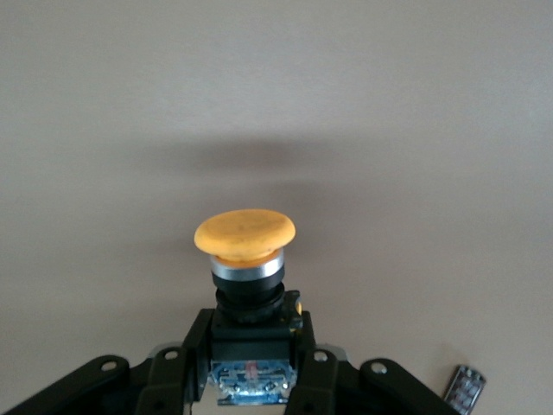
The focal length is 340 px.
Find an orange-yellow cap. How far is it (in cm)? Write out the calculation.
Position in the image: (243, 237)
Opposite edges: (194, 238), (293, 238)
Size in pixels = 293 - 194 = 99 px
Real size ≈ 3.9 cm
Distance = focal length × real size / size in pixels = 340 × 3.9 / 99 = 13.4 cm
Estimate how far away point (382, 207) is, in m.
0.345
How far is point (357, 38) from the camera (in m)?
0.302
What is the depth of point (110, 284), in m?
0.346
